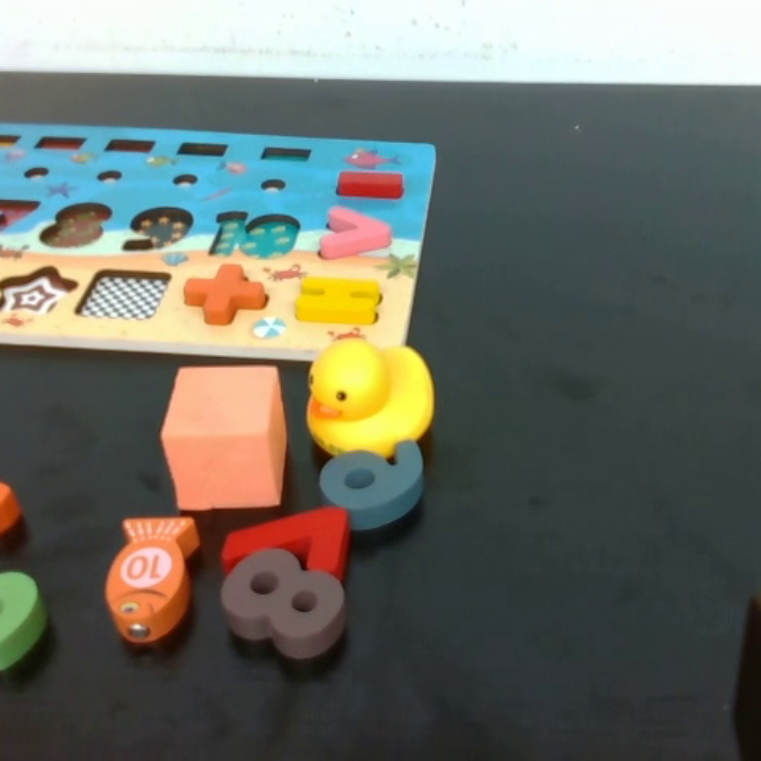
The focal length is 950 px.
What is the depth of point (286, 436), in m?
0.30
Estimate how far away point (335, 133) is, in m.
0.45
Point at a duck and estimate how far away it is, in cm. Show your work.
Location: (368, 398)
Edge pixels: (312, 395), (434, 399)
Size in pixels = sqrt((434 - 312)^2 + (399 - 395)^2) = 122 px
Real size: about 3.8 cm
Depth = focal length * real size / size in pixels = 950 * 3.8 / 122 = 29.6 cm
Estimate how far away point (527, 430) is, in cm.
30.5
